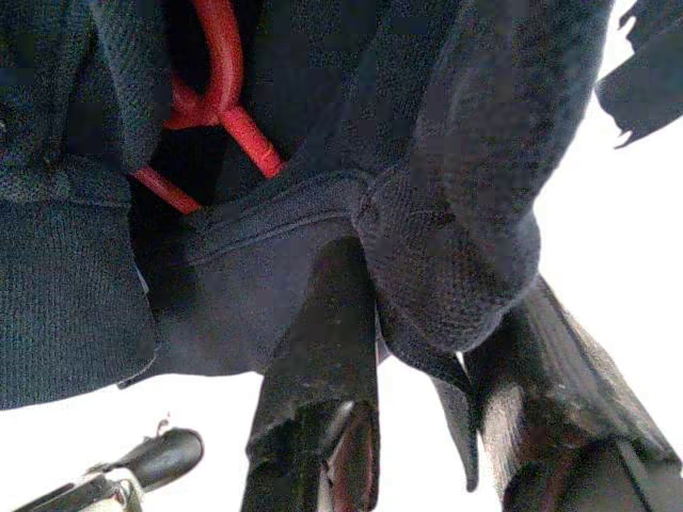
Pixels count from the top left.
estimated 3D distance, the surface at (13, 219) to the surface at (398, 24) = 9.3 cm.
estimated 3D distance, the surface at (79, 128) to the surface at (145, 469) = 66.0 cm.
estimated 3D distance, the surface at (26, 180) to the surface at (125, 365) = 5.2 cm.
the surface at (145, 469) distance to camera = 61.3 cm.
